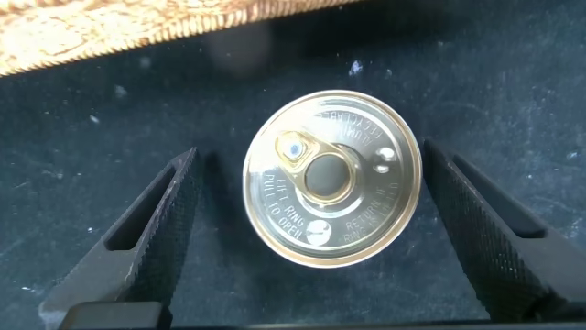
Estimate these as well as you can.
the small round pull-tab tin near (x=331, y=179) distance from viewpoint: 10 cm
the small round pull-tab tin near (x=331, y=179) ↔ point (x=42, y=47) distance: 11 cm
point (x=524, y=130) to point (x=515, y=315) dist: 11 cm
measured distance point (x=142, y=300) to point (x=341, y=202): 7 cm
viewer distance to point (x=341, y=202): 10 cm
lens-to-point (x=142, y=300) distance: 7 cm
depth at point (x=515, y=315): 7 cm
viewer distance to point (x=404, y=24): 13 cm
